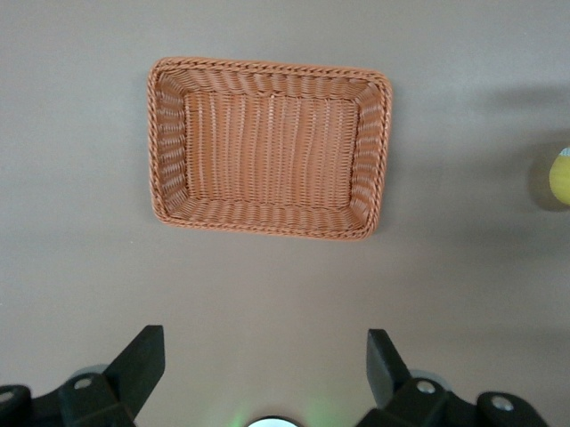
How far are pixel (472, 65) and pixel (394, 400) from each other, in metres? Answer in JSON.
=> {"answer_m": 0.563}
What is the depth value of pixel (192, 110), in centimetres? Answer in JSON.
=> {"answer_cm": 54.5}
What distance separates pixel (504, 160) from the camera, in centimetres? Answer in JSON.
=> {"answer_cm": 54.9}
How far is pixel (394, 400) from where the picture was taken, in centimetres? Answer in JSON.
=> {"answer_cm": 10.0}
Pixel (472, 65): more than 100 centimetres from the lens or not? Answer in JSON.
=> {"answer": false}
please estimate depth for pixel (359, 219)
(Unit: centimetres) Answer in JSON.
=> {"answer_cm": 53.9}
